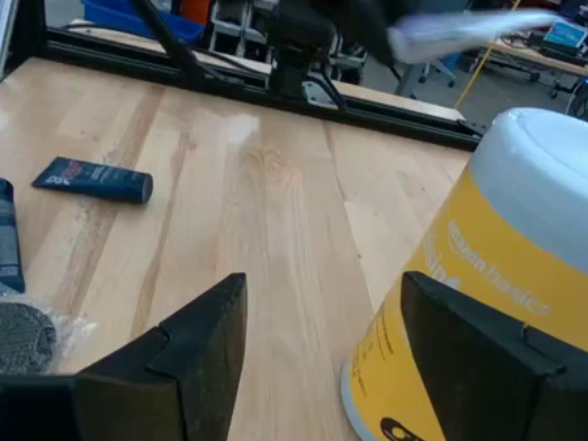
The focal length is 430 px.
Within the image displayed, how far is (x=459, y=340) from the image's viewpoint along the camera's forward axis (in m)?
0.078

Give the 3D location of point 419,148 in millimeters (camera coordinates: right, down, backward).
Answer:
(198, -114, -674)

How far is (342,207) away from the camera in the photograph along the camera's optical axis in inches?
19.26

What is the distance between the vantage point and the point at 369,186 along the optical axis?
21.36 inches

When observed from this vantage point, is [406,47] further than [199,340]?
Yes

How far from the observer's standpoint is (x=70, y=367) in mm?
265

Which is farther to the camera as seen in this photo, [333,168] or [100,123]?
[333,168]

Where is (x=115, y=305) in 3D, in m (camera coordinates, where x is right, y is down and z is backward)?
(-0.132, 0.063, -0.309)

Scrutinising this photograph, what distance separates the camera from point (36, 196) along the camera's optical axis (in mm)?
369

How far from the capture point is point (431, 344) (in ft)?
0.295

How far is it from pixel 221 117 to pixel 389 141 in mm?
264

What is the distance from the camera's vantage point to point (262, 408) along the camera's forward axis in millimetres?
281

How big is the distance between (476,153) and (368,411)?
170 mm

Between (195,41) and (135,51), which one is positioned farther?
(195,41)

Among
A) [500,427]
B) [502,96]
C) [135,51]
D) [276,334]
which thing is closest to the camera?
[500,427]

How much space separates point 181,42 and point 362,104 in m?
0.299

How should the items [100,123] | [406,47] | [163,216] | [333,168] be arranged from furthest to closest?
1. [333,168]
2. [100,123]
3. [163,216]
4. [406,47]

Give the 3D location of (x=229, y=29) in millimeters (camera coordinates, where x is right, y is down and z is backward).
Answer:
(-335, -996, -2180)

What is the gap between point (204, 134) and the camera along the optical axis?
53.2cm

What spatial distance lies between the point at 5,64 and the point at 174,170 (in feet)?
0.924

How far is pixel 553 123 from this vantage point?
20.2 cm

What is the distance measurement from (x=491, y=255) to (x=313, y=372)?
0.579 ft

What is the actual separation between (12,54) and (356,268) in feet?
1.680
